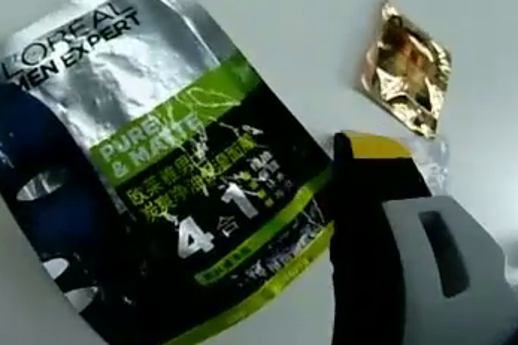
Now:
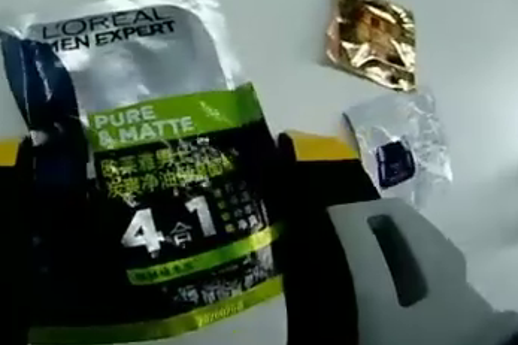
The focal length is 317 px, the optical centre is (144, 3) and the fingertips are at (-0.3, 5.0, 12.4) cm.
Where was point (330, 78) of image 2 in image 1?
[359, 106]
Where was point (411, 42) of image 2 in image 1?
[442, 86]
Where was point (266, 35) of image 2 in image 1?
[303, 44]
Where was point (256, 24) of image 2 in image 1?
[295, 30]
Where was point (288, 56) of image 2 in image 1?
[324, 76]
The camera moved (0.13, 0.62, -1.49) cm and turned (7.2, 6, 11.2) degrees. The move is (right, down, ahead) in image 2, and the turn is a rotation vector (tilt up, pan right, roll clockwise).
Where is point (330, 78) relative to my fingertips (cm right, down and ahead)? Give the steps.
In image 1: (359, 106)
Lens distortion: significant, but it mostly cancels in the depth
With the camera's turn undone = (359, 106) rotated by (-7.2, -6, -11.2) degrees = (340, 103)
Disparity in y = 103 - 78 = 25 px
Pixels from centre = 103 - 3 = 100 px
Depth = (focal length * move down - pixels from centre * move ahead) / disparity = (317 * 0.62 - 100 * (-1.49)) / 25 = (196.54 - (-149)) / 25 = 345.54 / 25 = 13.8 cm
Right of the camera ≈ 9.5 cm
Down from the camera ≈ 3.8 cm
From the fingertips = (right, down, depth) - fingertips = (9.5, 3.8, 13.8) - (-0.3, 5.0, 12.4) = (9.8, -1.2, 1.4) cm
Between the fingers? no
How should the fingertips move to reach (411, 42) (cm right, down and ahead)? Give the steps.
In image 1: (442, 86)
Lens distortion: too large to triangulate
Estimated depth ≈ 14.0 cm
Right of the camera ≈ 16.2 cm
Down from the camera ≈ 2.4 cm
From the fingertips = (right, down, depth) - fingertips = (16.2, 2.4, 14.0) - (-0.3, 5.0, 12.4) = (16.5, -2.6, 1.6) cm
Between the fingers? no
